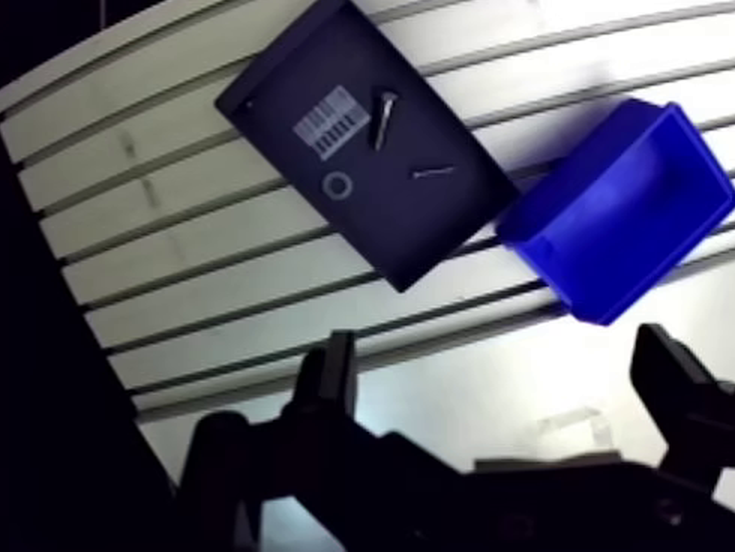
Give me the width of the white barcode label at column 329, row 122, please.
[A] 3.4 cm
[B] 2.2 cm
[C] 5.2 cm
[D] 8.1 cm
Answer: [C] 5.2 cm
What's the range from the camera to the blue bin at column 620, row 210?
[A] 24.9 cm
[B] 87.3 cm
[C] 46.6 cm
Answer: [C] 46.6 cm
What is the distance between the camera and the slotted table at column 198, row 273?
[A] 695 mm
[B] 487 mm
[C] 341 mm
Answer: [B] 487 mm
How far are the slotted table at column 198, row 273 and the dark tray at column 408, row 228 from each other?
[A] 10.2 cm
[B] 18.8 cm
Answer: [B] 18.8 cm
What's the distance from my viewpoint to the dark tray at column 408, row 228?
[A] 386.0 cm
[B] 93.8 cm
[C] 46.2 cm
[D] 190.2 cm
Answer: [C] 46.2 cm
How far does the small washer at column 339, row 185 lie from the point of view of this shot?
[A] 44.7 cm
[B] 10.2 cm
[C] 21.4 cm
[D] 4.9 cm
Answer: [A] 44.7 cm
